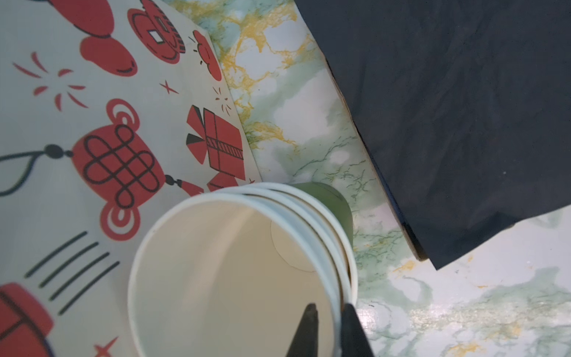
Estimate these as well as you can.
**Question:** Find the distance between the point at (123, 356) and the camera. Report lengths in cm. Roughly is fine.
**Answer:** 11 cm

**Question:** distance the point at (213, 171) and the point at (88, 190)
Report lengths in cm. Roughly is fine.
**Answer:** 8 cm

**Question:** Which is closer to where the photo was taken from, the point at (222, 169) or the point at (303, 144)?
**Answer:** the point at (222, 169)

**Question:** the point at (88, 190) further from lens than the point at (423, 343)
Answer yes or no.
**Answer:** no

